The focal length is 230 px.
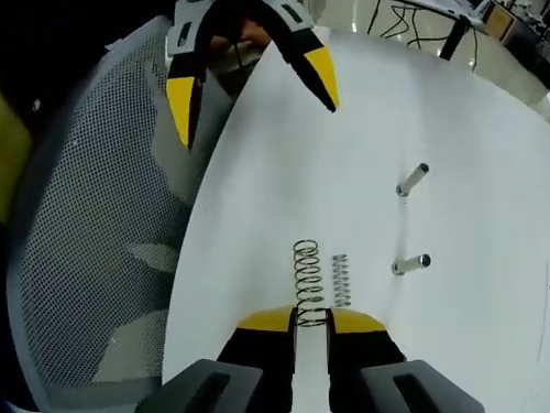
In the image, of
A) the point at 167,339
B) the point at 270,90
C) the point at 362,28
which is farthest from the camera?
the point at 362,28

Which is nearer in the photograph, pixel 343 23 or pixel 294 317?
pixel 294 317

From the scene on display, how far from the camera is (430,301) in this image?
0.650 feet

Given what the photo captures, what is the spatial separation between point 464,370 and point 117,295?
1.361 feet

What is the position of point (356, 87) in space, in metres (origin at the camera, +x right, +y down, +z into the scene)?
(0.121, -0.186, 0.312)

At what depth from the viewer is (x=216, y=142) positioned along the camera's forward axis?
312mm

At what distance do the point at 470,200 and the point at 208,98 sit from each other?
381 mm

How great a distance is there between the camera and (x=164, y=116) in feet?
0.791

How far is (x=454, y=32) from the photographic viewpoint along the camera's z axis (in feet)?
1.122

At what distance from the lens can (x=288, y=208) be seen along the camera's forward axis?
250mm

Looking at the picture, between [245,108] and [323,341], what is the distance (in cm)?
30.6

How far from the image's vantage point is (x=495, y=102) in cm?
30.0

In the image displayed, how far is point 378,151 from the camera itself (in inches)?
10.53

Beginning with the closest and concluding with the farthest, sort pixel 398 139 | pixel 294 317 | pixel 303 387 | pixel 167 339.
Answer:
1. pixel 294 317
2. pixel 303 387
3. pixel 167 339
4. pixel 398 139

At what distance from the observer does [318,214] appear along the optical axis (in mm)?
245

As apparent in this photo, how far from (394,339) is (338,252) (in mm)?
114

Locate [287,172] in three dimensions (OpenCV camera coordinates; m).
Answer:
(0.014, -0.039, 0.266)

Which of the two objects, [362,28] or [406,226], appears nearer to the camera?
[406,226]

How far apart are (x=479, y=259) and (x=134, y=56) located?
1.545ft

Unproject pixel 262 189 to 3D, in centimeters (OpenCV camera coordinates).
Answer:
(-1.4, -1.8, 26.1)

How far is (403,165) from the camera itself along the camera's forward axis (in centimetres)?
25.8

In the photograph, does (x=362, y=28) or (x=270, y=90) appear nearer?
(x=270, y=90)

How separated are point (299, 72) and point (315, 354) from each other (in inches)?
9.91
